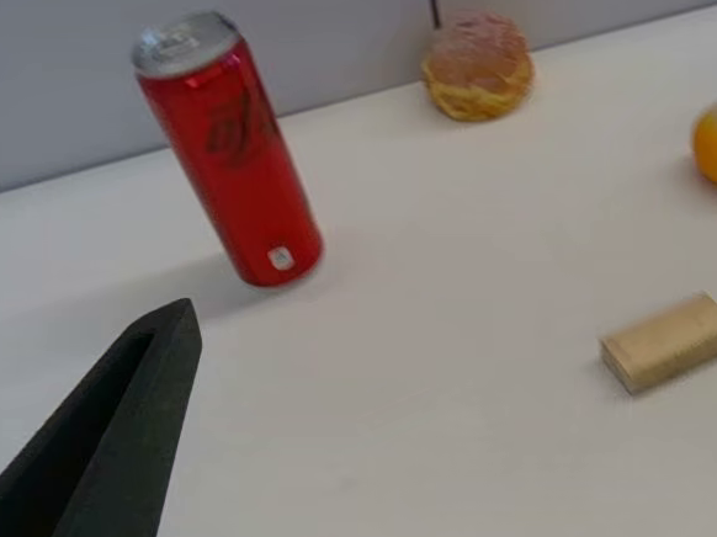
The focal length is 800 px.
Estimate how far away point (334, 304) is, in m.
0.468
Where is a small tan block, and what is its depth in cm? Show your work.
Location: (668, 344)
Endpoints: (658, 314), (683, 372)
Size in the image = √((683 − 658)² + (372 − 314)²) = 63 px
True size ≈ 3.1 cm
Depth = focal length × true size ÷ size in the image = 800 × 3.1 ÷ 63 = 39.4 cm
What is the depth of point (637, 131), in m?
0.530
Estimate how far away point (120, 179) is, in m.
0.595
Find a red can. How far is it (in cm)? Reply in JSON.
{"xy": [197, 75], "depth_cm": 37.3}
